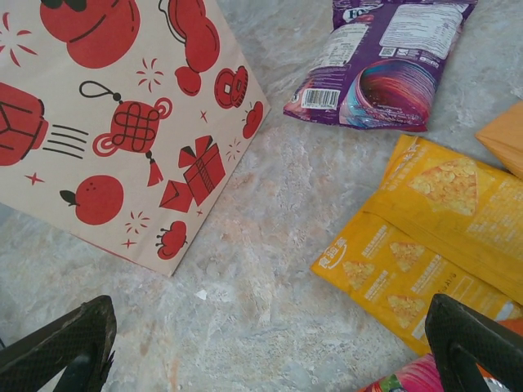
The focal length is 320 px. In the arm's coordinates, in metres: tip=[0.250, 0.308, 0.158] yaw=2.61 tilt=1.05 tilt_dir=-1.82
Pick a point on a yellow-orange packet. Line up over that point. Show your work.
Yellow-orange packet: at (433, 237)
Going straight down, the gripper lands at: (369, 351)
Gap right in the image ≈ 0.054 m
Gap up in the image ≈ 0.063 m
Image right, in the arm's axes = (cos(yaw), sin(yaw)) = (cos(2.61), sin(2.61)) = (-0.862, 0.507)
Image up, in the arm's axes = (-sin(yaw), cos(yaw)) = (-0.507, -0.862)
Move = gap right * image right + gap up * image up = 0.054 * (-0.862, 0.507) + 0.063 * (-0.507, -0.862) = (-0.078, -0.027) m
New position = tip + move = (0.250, 0.308) + (-0.078, -0.027) = (0.172, 0.281) m
Length of the move = sqrt((-0.078)^2 + (-0.027)^2) = 0.083 m
Lined up before the move (within 0.02 m)? 0.083 >= 0.02, so no
